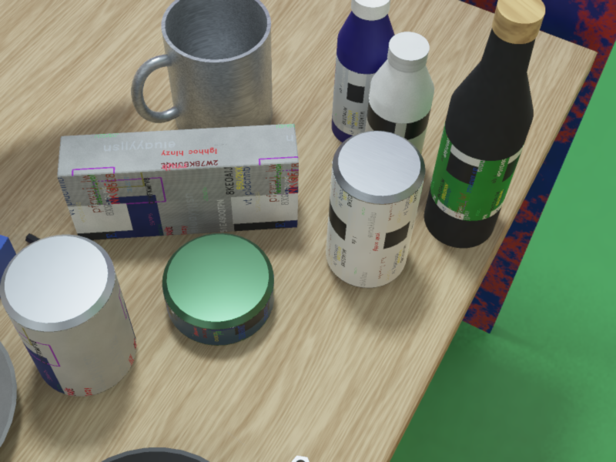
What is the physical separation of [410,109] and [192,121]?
0.195 m

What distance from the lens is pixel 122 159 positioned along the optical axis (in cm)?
64.7

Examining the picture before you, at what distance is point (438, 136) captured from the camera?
0.782 metres

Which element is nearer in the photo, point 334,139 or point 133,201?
point 133,201

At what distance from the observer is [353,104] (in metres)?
0.729

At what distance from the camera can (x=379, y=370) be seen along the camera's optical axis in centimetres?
65.1

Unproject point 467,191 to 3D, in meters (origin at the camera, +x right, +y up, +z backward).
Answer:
(0.120, 0.030, -0.652)

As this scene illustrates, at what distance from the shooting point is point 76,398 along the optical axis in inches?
24.90

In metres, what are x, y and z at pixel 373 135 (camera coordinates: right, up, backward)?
(0.047, 0.068, -0.621)

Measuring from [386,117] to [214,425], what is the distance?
0.269 meters

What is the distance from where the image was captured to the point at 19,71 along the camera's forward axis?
0.815 m

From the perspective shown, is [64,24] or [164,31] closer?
[164,31]

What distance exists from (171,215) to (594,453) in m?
0.856

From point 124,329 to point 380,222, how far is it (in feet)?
0.641

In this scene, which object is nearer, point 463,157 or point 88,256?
point 88,256

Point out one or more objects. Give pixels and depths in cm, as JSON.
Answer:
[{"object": "bottle", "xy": [403, 91], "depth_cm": 65.6}, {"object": "mug", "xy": [214, 81], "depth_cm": 69.4}]

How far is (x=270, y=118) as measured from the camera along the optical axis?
2.562ft

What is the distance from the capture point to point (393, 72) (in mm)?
652
